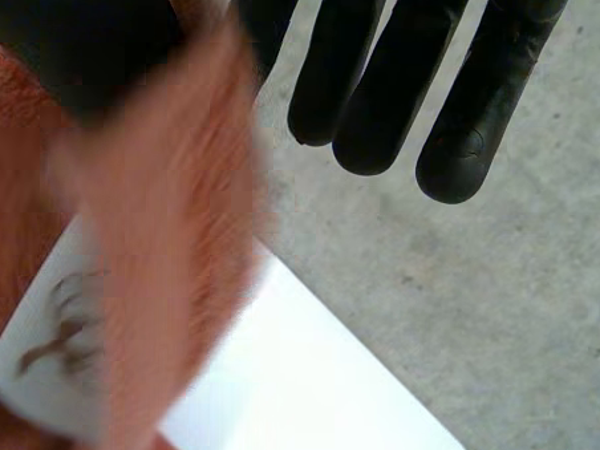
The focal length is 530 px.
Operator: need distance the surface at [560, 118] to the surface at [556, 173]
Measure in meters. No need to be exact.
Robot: 0.06
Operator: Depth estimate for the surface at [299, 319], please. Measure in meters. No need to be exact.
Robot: 0.64
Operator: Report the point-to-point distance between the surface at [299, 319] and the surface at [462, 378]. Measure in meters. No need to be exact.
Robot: 0.22
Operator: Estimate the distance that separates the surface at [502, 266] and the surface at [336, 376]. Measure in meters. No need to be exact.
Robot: 0.24
